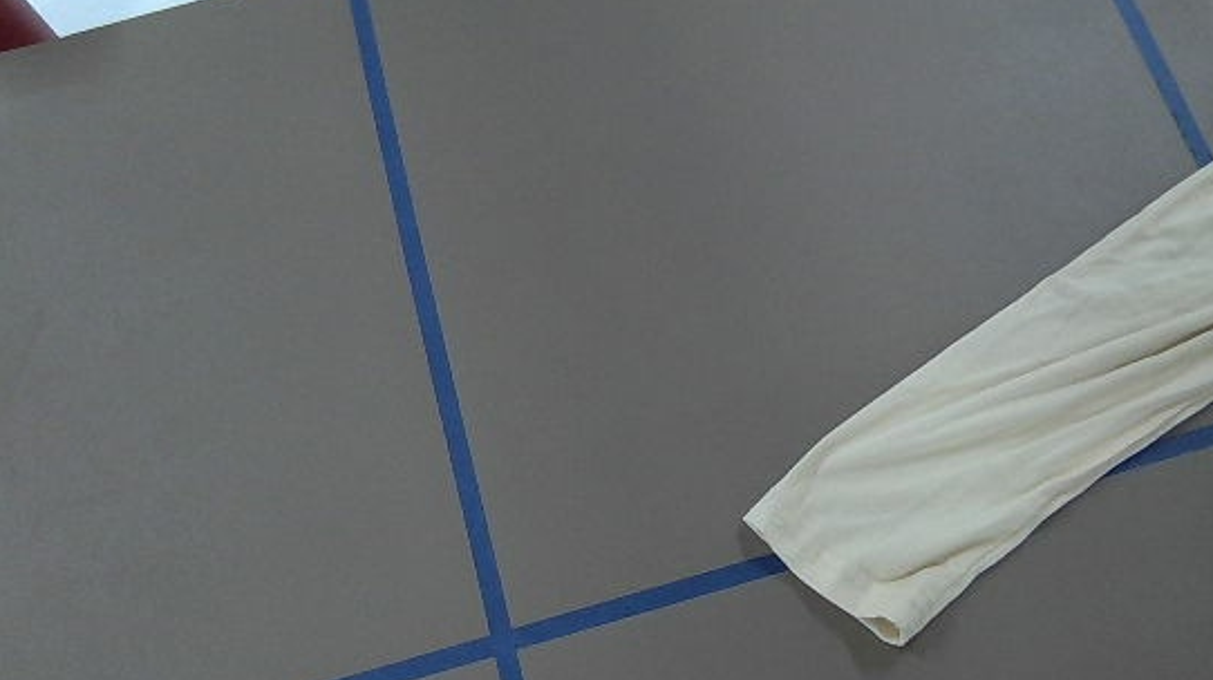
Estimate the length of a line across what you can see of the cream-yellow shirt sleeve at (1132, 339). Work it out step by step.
True size: about 9.6 cm
Edges: (1076, 258), (1187, 418)
Apparent size = sqrt((1187 - 1076)^2 + (418 - 258)^2) = 195 px
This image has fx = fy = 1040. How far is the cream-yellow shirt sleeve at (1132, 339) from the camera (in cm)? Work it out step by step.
Distance = focal length * true size / apparent size = 1040 * 9.6 / 195 = 51.2 cm
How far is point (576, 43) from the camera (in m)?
0.567
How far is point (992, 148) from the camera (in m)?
0.540
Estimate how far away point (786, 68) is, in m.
0.557
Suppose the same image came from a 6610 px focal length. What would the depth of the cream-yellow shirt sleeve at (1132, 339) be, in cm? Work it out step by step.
Distance = focal length * true size / apparent size = 6610 * 9.6 / 195 = 325.4 cm
